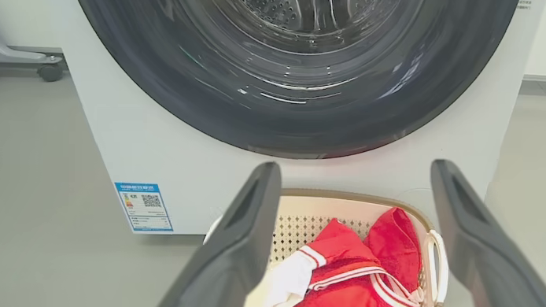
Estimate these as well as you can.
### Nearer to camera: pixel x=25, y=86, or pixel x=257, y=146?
Pixel x=257, y=146.

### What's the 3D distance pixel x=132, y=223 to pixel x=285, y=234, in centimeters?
24.5 centimetres.

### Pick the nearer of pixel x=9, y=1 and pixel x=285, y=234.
Pixel x=285, y=234.

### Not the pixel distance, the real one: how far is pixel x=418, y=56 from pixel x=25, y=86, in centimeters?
97.9 centimetres.

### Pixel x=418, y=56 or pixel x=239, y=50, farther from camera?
Pixel x=239, y=50.

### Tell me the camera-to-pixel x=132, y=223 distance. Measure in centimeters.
65.2 centimetres.

